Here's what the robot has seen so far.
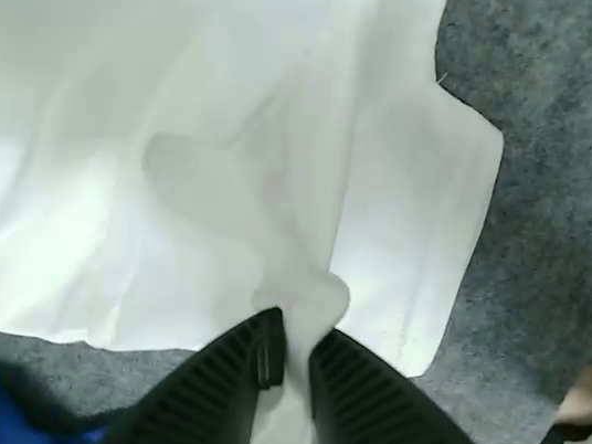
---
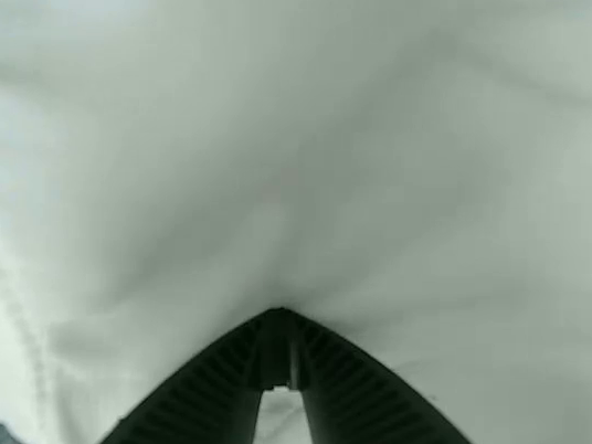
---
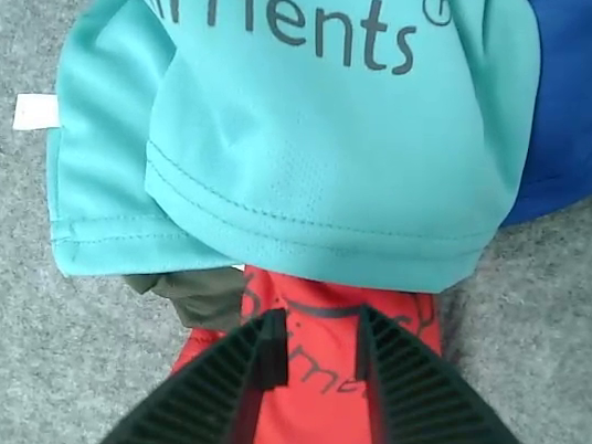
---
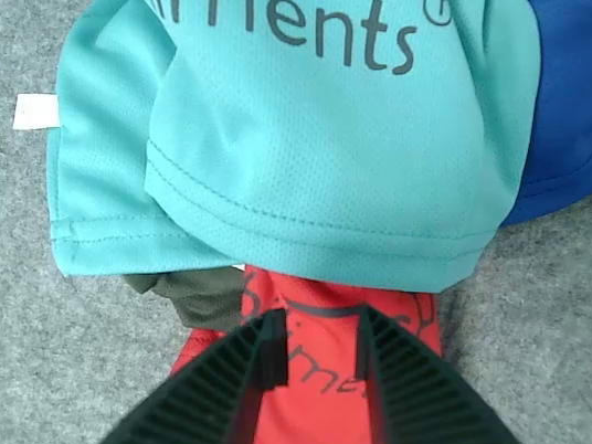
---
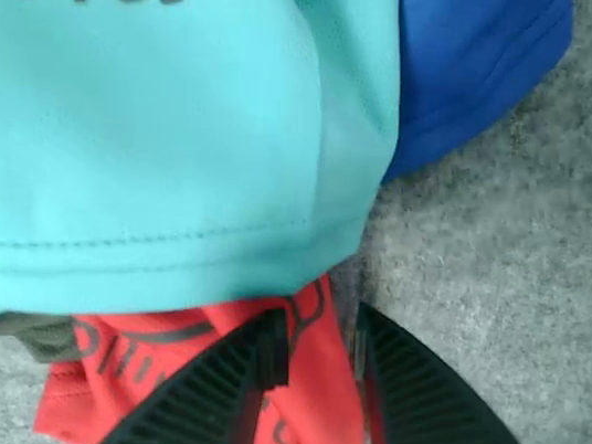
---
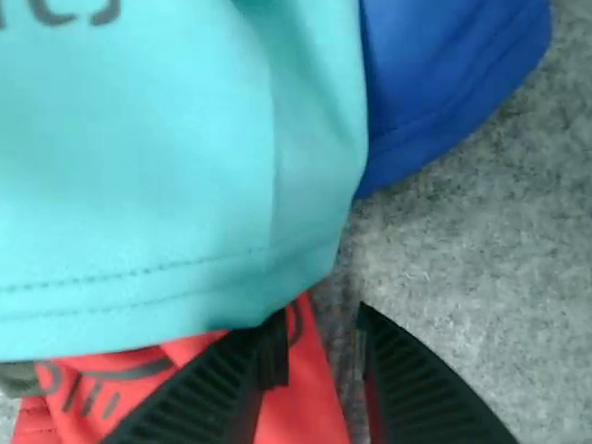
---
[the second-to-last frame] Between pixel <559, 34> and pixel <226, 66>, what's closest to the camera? Pixel <226, 66>
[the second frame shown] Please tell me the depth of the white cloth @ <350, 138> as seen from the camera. 4.3 inches
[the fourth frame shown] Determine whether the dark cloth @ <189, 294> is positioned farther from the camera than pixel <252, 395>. Yes
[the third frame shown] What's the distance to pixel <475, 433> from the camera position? 3.3 inches
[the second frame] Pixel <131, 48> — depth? 4.2 inches
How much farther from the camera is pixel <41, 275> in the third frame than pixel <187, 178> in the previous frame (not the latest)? 5.6 inches
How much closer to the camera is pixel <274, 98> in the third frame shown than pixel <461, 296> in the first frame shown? 2.9 inches
